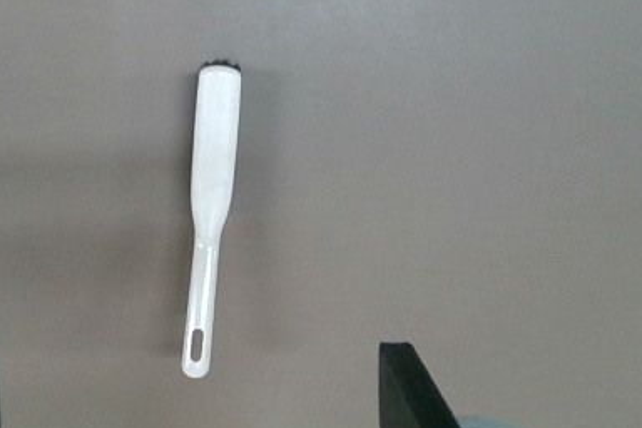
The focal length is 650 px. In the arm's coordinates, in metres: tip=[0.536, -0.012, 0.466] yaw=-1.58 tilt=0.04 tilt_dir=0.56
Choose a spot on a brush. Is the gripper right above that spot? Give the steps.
Brush: pixel (213, 149)
Where the gripper would land: (226, 148)
Gap right in the picture ≈ -0.012 m
Gap up in the picture ≈ -0.001 m
Picture right, in the arm's axes = (cos(yaw), sin(yaw)) = (cos(-1.58), sin(-1.58)) = (-0.009, -1.000)
Picture up, in the arm's axes = (-sin(yaw), cos(yaw)) = (1.000, -0.009)
Move = gap right · picture right + gap up · picture up = -0.012 · (-0.009, -1.000) + (-0.001) · (1.000, -0.009) = (-0.001, 0.012) m
New position = tip + move = (0.536, -0.012) + (-0.001, 0.012) = (0.535, 0.000) m
Length of the move = √((-0.001)² + 0.012²) = 0.012 m
Lined up (within 0.02 m)? 0.012 < 0.02, so yes
